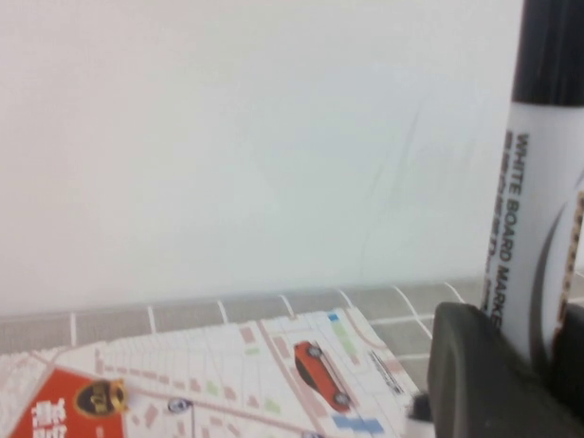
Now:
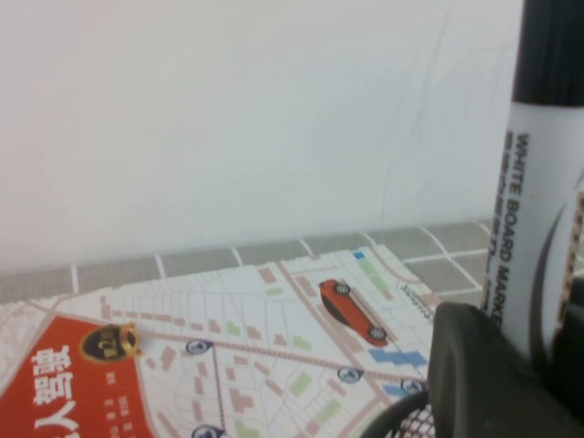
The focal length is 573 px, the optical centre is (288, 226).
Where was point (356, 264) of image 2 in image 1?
[330, 326]
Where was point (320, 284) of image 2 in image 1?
[295, 346]
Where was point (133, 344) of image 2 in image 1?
[121, 400]
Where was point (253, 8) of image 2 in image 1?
[247, 100]
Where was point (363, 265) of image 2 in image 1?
[336, 328]
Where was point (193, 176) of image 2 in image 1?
[186, 240]
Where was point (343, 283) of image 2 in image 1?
[316, 346]
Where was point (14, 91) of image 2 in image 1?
[30, 166]
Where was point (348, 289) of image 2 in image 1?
[320, 352]
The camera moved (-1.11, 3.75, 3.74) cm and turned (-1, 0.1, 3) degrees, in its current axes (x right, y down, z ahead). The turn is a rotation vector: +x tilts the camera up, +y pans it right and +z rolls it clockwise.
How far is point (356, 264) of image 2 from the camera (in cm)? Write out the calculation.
Same point in image 1: (330, 326)
Lens distortion: small
With the camera's turn undone = (330, 326) rotated by (1, -0.1, -3) degrees = (334, 313)
Parallax in y = 313 - 264 = 49 px
Pixels from centre = 313 - 226 = 87 px
Depth = (focal length · move down - pixels from centre · move ahead) / parallax = (573 · 3.75 - 87 · 3.74) / 49 = (2148.75 - 325.38) / 49 = 1823.37 / 49 = 37.2 cm
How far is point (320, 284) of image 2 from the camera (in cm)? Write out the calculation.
Same point in image 1: (295, 346)
Lens distortion: small
With the camera's turn undone = (295, 346) rotated by (1, -0.1, -3) degrees = (300, 335)
Parallax in y = 335 - 284 = 51 px
Pixels from centre = 335 - 226 = 109 px
Depth = (focal length · move down - pixels from centre · move ahead) / parallax = (573 · 3.75 - 109 · 3.74) / 51 = (2148.75 - 407.66) / 51 = 1741.09 / 51 = 34.1 cm
